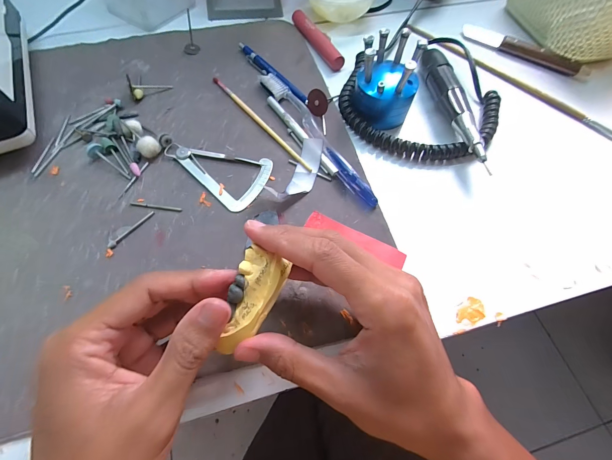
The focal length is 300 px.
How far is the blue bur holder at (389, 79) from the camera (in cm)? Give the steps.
Edges: (405, 28), (384, 130)
True size across the line of sight ≈ 10.0 cm
Size in pixels = √((405 - 384)² + (130 - 28)²) = 104 px
Depth = focal length × true size / size in pixels = 300 × 10.0 / 104 = 28.8 cm
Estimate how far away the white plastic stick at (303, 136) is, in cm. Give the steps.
Edges: (268, 97), (335, 175)
True size across the line of sight ≈ 10.0 cm
Size in pixels = √((335 - 268)² + (175 - 97)²) = 103 px
Depth = focal length × true size / size in pixels = 300 × 10.0 / 103 = 29.1 cm
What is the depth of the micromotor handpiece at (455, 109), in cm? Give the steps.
Edges: (426, 49), (491, 174)
True size across the line of sight ≈ 14.2 cm
Size in pixels = √((491 - 426)² + (174 - 49)²) = 141 px
Depth = focal length × true size / size in pixels = 300 × 14.2 / 141 = 30.2 cm
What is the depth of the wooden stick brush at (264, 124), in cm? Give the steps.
Edges: (213, 78), (312, 172)
True size across the line of sight ≈ 13.7 cm
Size in pixels = √((312 - 213)² + (172 - 78)²) = 137 px
Depth = focal length × true size / size in pixels = 300 × 13.7 / 137 = 30.0 cm
